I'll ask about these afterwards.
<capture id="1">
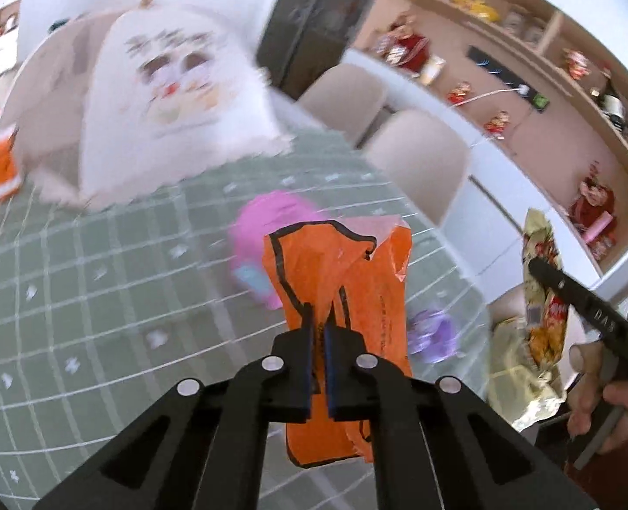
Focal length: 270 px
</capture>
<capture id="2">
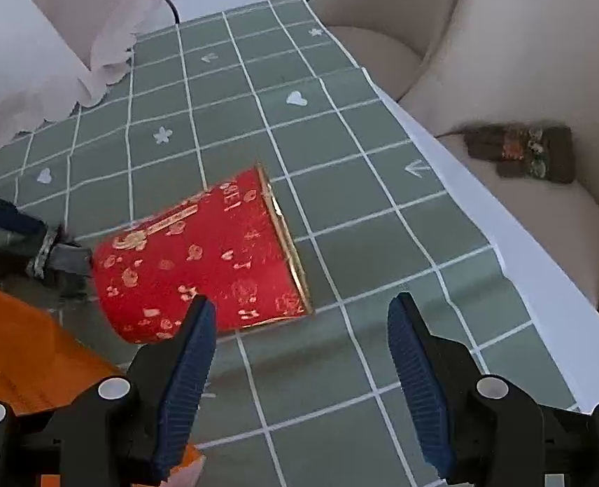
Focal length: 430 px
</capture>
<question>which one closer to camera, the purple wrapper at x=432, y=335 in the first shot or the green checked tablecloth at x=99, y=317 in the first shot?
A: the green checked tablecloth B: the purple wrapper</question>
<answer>A</answer>
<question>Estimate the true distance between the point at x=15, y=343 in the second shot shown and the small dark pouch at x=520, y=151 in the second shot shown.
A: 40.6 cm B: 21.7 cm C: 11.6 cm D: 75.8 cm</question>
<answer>D</answer>
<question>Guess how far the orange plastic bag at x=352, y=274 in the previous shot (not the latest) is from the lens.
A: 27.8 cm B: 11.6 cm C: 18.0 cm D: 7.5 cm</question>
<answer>B</answer>
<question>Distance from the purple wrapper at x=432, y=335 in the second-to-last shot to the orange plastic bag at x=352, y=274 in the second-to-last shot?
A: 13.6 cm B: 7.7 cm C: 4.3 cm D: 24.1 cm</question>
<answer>D</answer>
